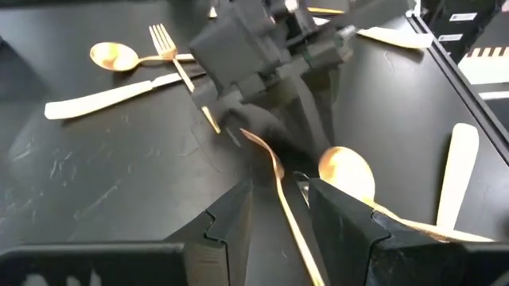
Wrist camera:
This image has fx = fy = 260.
Q: L/R offset to the thin gold handle at (286, 210) from the tips?
A: right by 14 mm
Q: Seen from my wrist camera, is the thin gold handle at (286, 210) above or below my line, and how far?
[A] up by 67 mm [B] down by 67 mm
A: B
